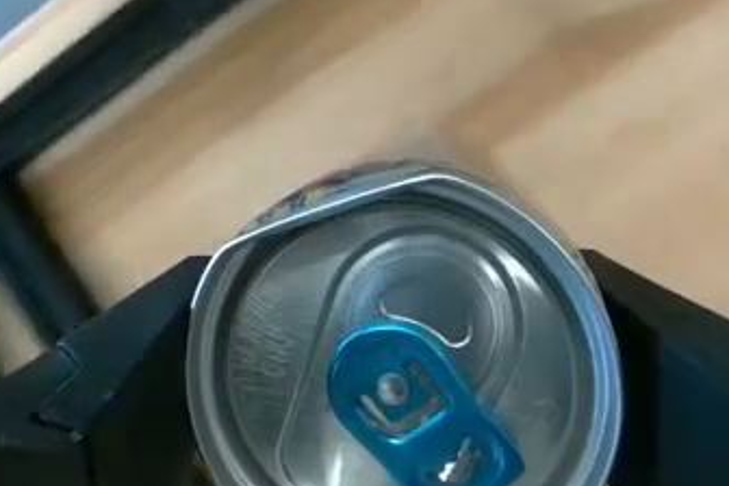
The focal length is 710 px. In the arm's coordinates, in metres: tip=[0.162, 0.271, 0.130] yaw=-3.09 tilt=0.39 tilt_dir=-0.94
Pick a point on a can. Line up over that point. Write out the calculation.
Can: at (406, 359)
Spot straight below the gripper: (386, 289)
Error right in the image: about 0.006 m
Error up in the image: about -0.002 m
Image right, in the arm's axes = (cos(yaw), sin(yaw)) = (cos(-3.09), sin(-3.09)) = (-0.999, -0.052)
Image up, in the arm's axes = (-sin(yaw), cos(yaw)) = (0.052, -0.999)
Move = error right * image right + error up * image up = 0.006 * (-0.999, -0.052) + (-0.002) * (0.052, -0.999) = (-0.006, 0.002) m
New position = tip + move = (0.162, 0.271) + (-0.006, 0.002) = (0.156, 0.273) m
Length of the move = sqrt((-0.006)^2 + 0.002^2) = 0.006 m
Lined up before moving (within 0.02 m)? 0.006 < 0.02, so yes
